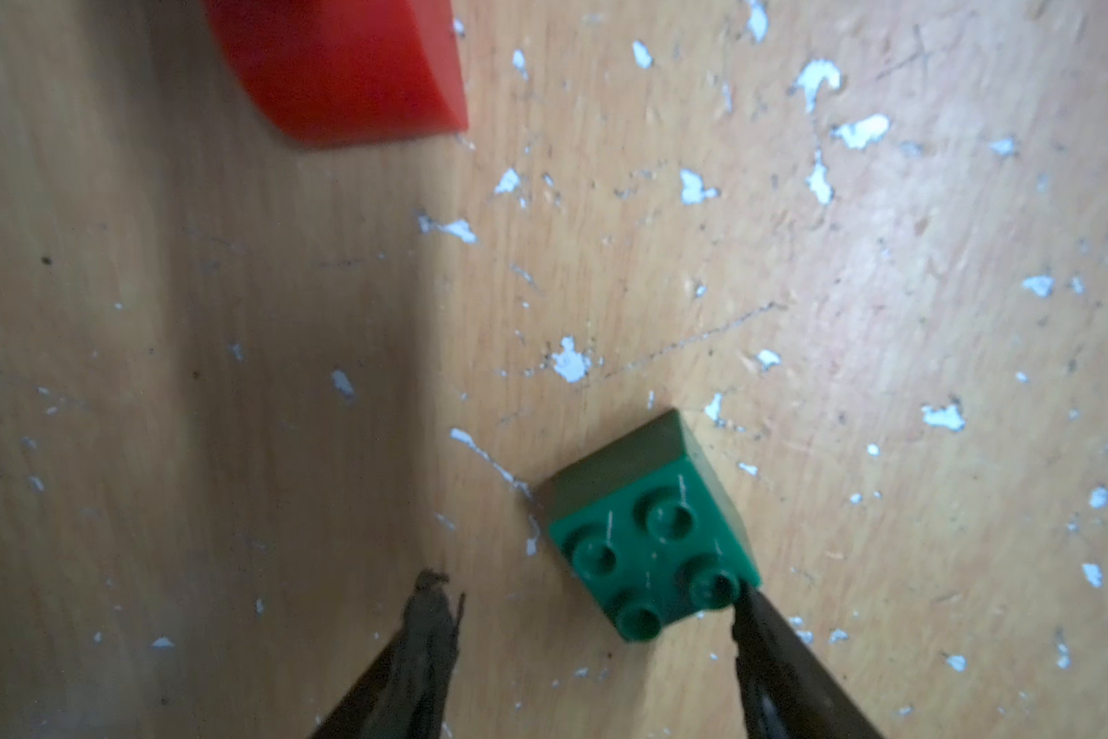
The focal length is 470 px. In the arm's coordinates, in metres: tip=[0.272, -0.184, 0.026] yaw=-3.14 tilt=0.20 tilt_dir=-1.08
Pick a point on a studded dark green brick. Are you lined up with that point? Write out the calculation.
Studded dark green brick: at (650, 547)
Going straight down, the gripper lands at: (584, 601)
Gap right in the picture ≈ 0.013 m
Gap up in the picture ≈ 0.014 m
Picture right, in the arm's axes = (cos(yaw), sin(yaw)) = (cos(-3.14), sin(-3.14)) = (-1.000, -0.002)
Picture up, in the arm's axes = (-sin(yaw), cos(yaw)) = (0.002, -1.000)
Move = gap right × picture right + gap up × picture up = 0.013 × (-1.000, -0.002) + 0.014 × (0.002, -1.000) = (-0.013, -0.014) m
New position = tip + move = (0.272, -0.184) + (-0.013, -0.014) = (0.259, -0.198) m
Distance to move = √((-0.013)² + (-0.014)²) = 0.019 m
Lined up (within 0.02 m)? 0.019 < 0.02, so yes
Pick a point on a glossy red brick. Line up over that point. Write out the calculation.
Glossy red brick: at (332, 47)
Going straight down, the gripper lands at: (584, 601)
Gap right in the picture ≈ -0.037 m
Gap up in the picture ≈ 0.096 m
Picture right, in the arm's axes = (cos(yaw), sin(yaw)) = (cos(-3.14), sin(-3.14)) = (-1.000, -0.002)
Picture up, in the arm's axes = (-sin(yaw), cos(yaw)) = (0.002, -1.000)
Move = gap right × picture right + gap up × picture up = -0.037 × (-1.000, -0.002) + 0.096 × (0.002, -1.000) = (0.037, -0.096) m
New position = tip + move = (0.272, -0.184) + (0.037, -0.096) = (0.309, -0.280) m
Distance to move = √(0.037² + (-0.096)²) = 0.103 m
Lined up before moving (within 0.02 m)? 0.103 ≥ 0.02, so no
